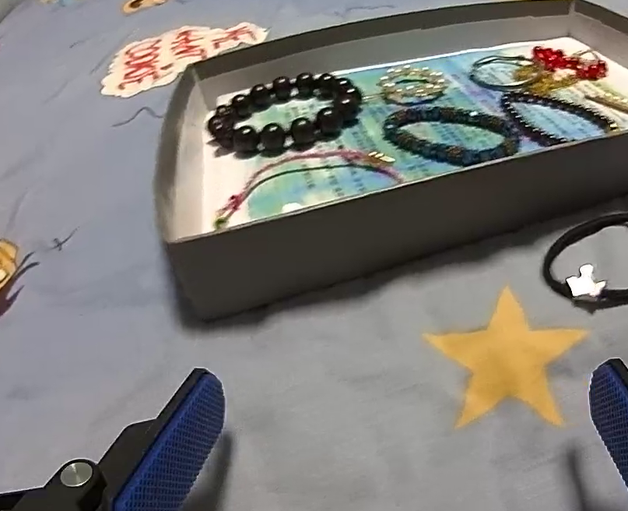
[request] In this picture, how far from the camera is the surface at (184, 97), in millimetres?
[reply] ~267 millimetres
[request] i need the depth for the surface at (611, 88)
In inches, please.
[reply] ~9.6 inches
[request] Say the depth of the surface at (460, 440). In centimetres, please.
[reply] ~12.5 centimetres
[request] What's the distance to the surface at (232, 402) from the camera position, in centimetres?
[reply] ~14.1 centimetres
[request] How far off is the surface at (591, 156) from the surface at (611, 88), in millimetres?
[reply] ~142 millimetres
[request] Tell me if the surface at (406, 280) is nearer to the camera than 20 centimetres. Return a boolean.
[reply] true
